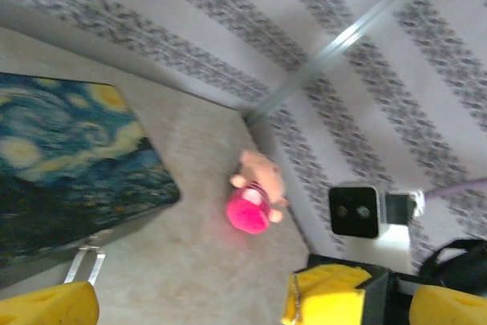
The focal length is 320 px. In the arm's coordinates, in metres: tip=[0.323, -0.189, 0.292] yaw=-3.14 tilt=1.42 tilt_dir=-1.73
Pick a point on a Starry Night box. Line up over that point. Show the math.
Starry Night box: pixel (83, 170)
Going straight down, the gripper lands: below the image
Offset right in the image ≈ -0.047 m
Offset up in the image ≈ 0.193 m
Image right, in the arm's axes = (cos(yaw), sin(yaw)) = (cos(-3.14), sin(-3.14)) = (-1.000, -0.002)
Image up, in the arm's axes = (-sin(yaw), cos(yaw)) = (0.002, -1.000)
Move = offset right × image right + offset up × image up = -0.047 × (-1.000, -0.002) + 0.193 × (0.002, -1.000) = (0.047, -0.193) m
Target = tip + move = (0.323, -0.189) + (0.047, -0.193) = (0.370, -0.382) m
Length of the move = √(0.047² + (-0.193)²) = 0.199 m
Already lined up (within 0.02 m)? 0.199 ≥ 0.02, so no
